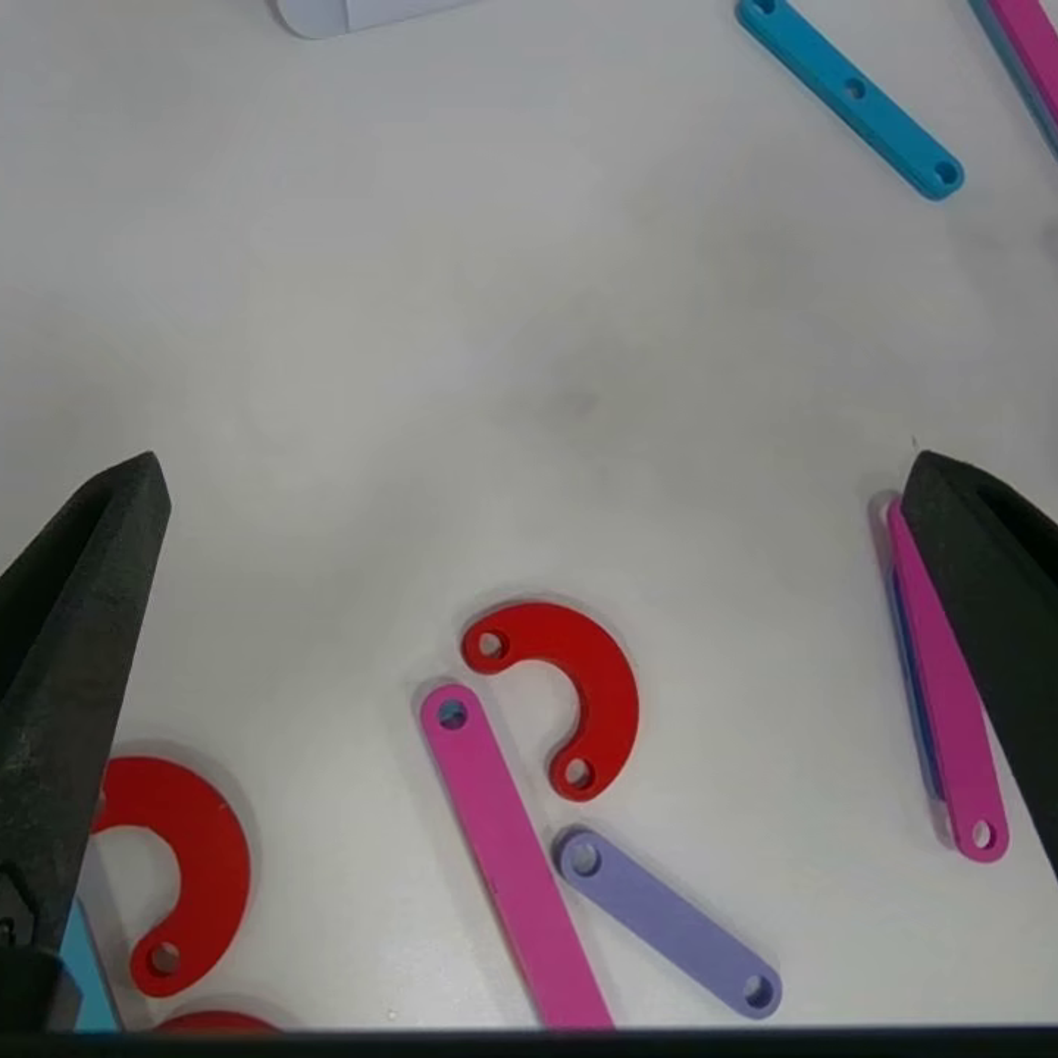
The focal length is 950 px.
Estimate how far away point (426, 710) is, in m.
0.300
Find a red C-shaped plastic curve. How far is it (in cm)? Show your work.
Pixel: (157, 798)
Edges: (147, 757), (206, 972)
Span in pixels = sqrt((206 - 147)^2 + (972 - 757)^2) = 223 px
Physical span: about 6.5 cm
Depth = focal length * physical span / span in pixels = 950 * 6.5 / 223 = 27.7 cm
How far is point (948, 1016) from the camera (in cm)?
31.8
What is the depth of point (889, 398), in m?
0.365
